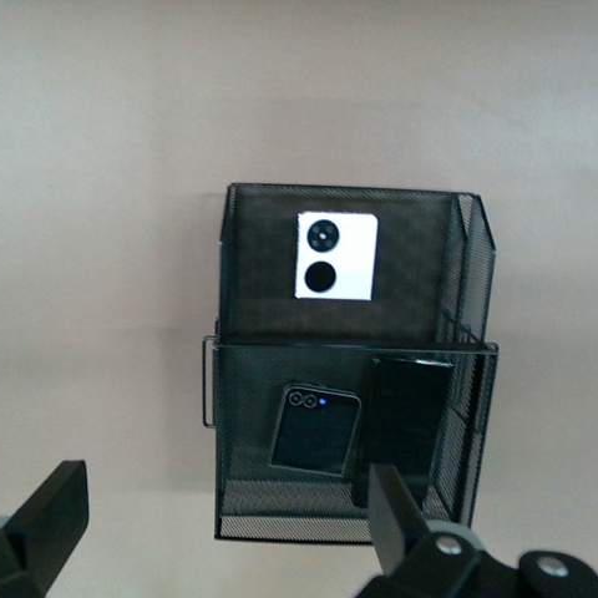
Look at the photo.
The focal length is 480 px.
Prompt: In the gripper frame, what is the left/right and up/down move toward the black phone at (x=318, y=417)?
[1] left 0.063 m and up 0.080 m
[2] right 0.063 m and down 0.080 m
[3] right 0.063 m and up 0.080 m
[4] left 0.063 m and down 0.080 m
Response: 2

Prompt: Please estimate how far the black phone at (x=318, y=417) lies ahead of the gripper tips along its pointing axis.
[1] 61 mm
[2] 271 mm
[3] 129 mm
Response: 2

